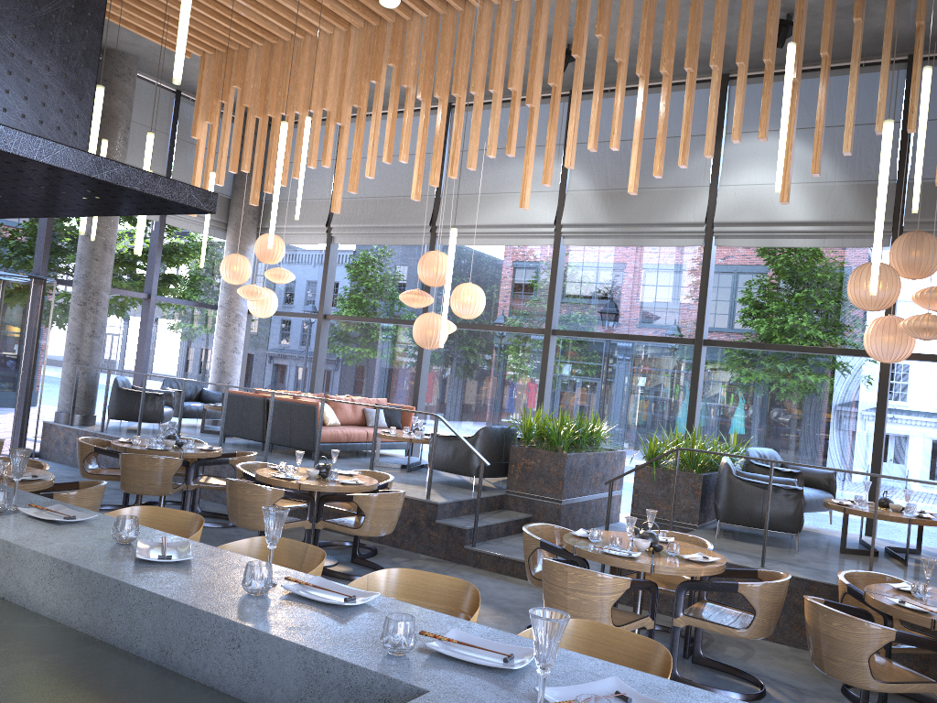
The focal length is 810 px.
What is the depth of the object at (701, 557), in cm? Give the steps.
Edge pixels: (678, 555), (719, 559)
Actual span: about 26.6 cm
Apparent span = sqrt((719 - 678)^2 + (559 - 555)^2) = 41 px
Distance from the camera = focal length * actual span / apparent span = 810 * 26.6 / 41 = 525.5 cm
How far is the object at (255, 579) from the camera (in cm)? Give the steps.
Edge pixels: (257, 559), (257, 595)
Actual span: about 10.2 cm
Apparent span = 595 - 559 = 36 px
Distance from the camera = focal length * actual span / apparent span = 810 * 10.2 / 36 = 229.5 cm
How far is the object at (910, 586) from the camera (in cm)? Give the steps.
Edge pixels: (886, 583), (929, 589)
Actual span: about 27.3 cm
Apparent span = sqrt((929 - 886)^2 + (589 - 583)^2) = 43 px
Distance from the camera = focal length * actual span / apparent span = 810 * 27.3 / 43 = 514.3 cm
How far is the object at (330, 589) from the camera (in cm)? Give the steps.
Edge pixels: (285, 577), (369, 601)
Actual span: about 25.5 cm
Apparent span = sqrt((369 - 285)^2 + (601 - 577)^2) = 87 px
Distance from the camera = focal length * actual span / apparent span = 810 * 25.5 / 87 = 237.4 cm
